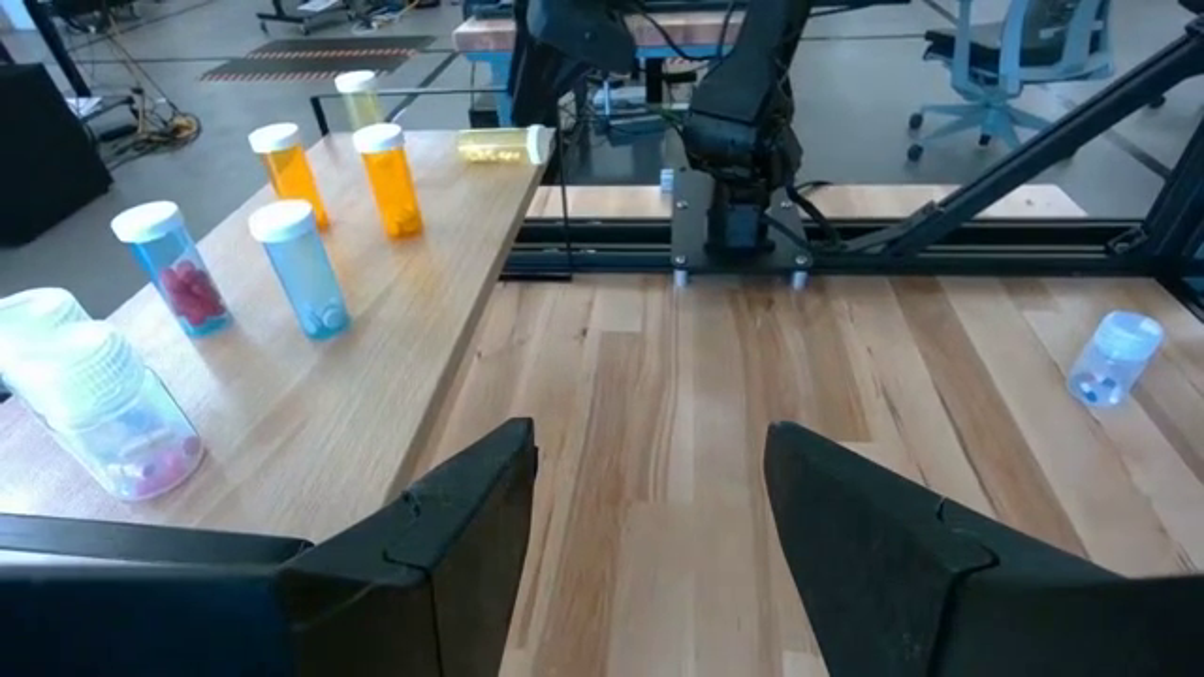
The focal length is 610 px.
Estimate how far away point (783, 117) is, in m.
0.494
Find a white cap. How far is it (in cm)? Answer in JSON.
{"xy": [273, 138], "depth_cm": 33.9}
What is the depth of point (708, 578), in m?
0.341
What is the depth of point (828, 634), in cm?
8.4
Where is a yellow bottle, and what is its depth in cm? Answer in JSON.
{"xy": [379, 140], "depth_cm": 32.9}
